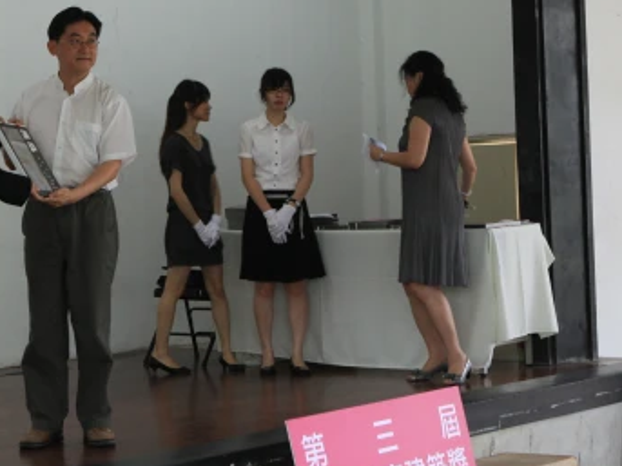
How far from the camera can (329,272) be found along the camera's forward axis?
753cm

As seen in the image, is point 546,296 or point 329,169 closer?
point 546,296

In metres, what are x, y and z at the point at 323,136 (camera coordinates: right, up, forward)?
(0.09, 0.66, 10.16)

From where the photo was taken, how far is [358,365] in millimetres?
7469

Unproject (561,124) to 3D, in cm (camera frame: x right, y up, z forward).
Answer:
(122, 53, 729)

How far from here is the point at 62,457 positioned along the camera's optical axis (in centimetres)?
470

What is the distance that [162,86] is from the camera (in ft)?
29.7

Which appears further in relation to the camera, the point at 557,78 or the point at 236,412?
the point at 557,78

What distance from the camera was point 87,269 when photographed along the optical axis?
4.83 m

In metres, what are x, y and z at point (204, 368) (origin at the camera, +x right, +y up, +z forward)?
(-0.56, -0.71, 7.65)

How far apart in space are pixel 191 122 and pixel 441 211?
142cm

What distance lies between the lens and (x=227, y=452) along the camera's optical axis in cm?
458

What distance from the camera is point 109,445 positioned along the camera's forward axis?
4.92 meters

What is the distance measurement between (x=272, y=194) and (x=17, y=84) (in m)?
1.74

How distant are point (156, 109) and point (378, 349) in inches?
96.7

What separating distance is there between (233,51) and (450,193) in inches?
124

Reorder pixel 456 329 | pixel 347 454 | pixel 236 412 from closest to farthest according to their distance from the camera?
pixel 347 454 → pixel 236 412 → pixel 456 329

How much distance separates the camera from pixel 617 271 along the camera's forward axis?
8042 millimetres

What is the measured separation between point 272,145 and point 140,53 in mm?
1804

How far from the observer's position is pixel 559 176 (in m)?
7.29

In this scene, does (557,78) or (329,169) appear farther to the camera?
(329,169)

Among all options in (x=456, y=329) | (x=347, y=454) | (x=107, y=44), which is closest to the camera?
(x=347, y=454)

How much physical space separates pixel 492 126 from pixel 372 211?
1081mm
